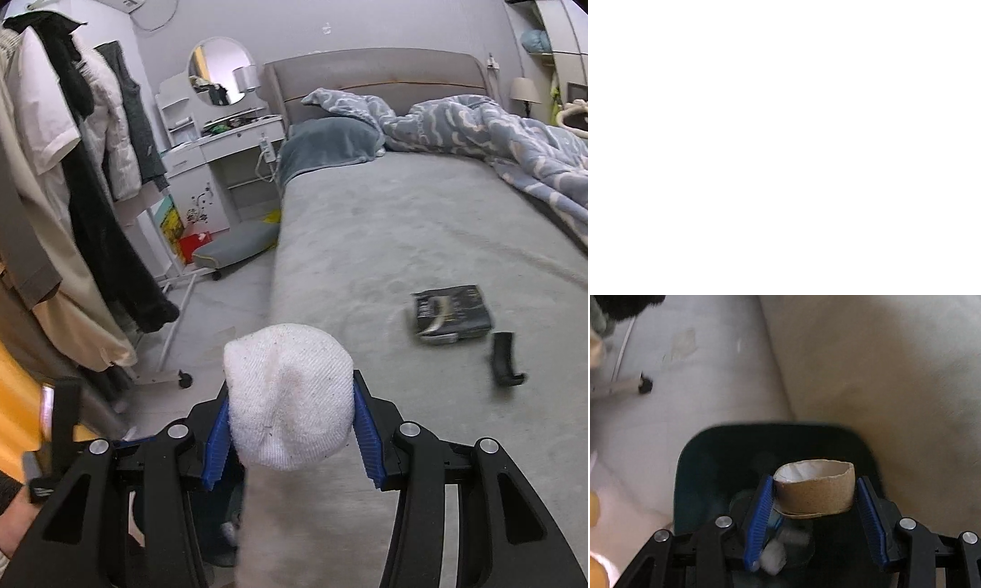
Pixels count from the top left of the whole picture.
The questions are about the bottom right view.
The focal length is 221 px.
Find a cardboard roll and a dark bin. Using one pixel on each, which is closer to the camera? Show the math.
Cardboard roll: at (815, 490), depth ≈ 9.8 cm
Dark bin: at (690, 474), depth ≈ 20.9 cm
Depths: 9.8 < 20.9
Closer to the camera: cardboard roll
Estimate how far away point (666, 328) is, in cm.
61.9
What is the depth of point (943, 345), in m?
0.16
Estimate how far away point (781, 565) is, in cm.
37.0
